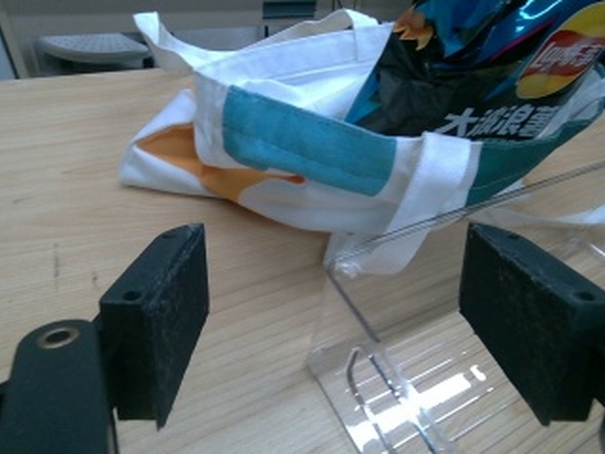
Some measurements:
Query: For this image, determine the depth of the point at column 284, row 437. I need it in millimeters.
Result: Somewhere near 197 mm.
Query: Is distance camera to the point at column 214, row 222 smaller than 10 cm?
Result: no
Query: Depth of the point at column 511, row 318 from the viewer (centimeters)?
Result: I'd estimate 8.4 cm.
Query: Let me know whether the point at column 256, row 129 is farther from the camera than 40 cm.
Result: no
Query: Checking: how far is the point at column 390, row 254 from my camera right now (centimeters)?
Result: Estimated at 21.1 cm.
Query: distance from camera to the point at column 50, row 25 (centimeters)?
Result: I'd say 118.4 cm.
